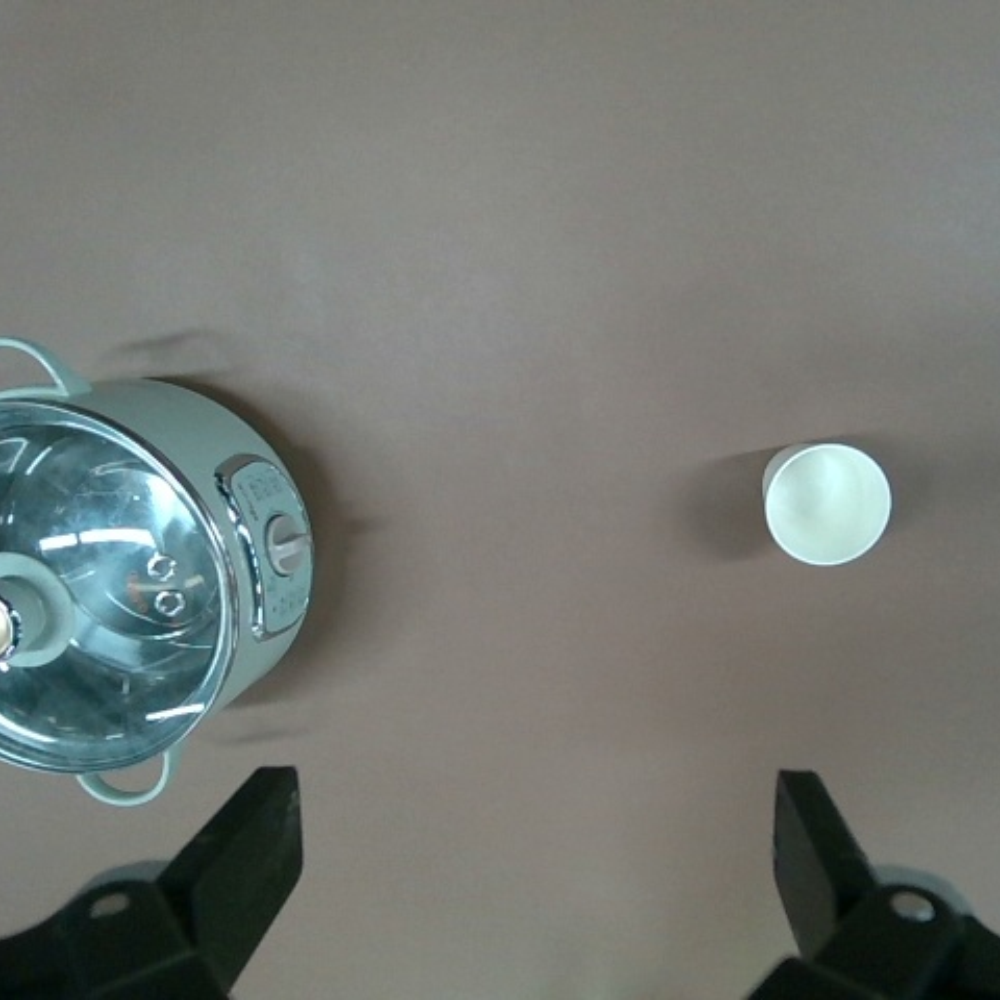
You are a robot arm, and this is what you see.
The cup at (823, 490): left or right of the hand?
To reach the cup at (823, 490), the hand has to go right.
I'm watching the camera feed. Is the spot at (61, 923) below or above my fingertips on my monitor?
The spot at (61, 923) appears below the fingertips in the image.
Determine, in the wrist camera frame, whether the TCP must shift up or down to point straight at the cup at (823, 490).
In the camera picture, the vertical way to aim at the cup at (823, 490) is up.
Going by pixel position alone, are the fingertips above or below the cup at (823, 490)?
In the picture, the fingertips are below the cup at (823, 490).
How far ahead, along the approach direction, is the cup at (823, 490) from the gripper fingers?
Along the gripper's pointing direction, the cup at (823, 490) lies ahead of the fingertips by 345 mm.
